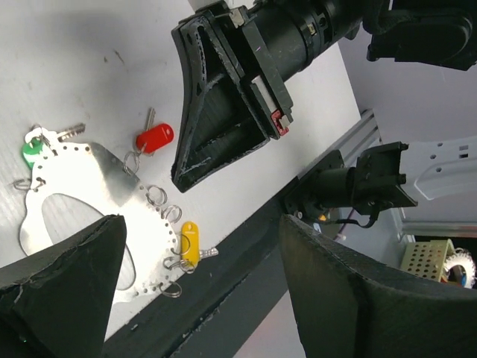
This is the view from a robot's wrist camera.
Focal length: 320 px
<question>From the viewpoint of someone standing in front of the camera but facing away from the lens, on which side, left or right, does the green-tagged key at column 33, row 147 sit relative to the red-tagged key at column 154, row 138?</question>
<answer>left</answer>
<question>Does hugging the left side of the frame give less or more clearance from the green-tagged key at column 33, row 147 than hugging the right side?</question>
<answer>less</answer>
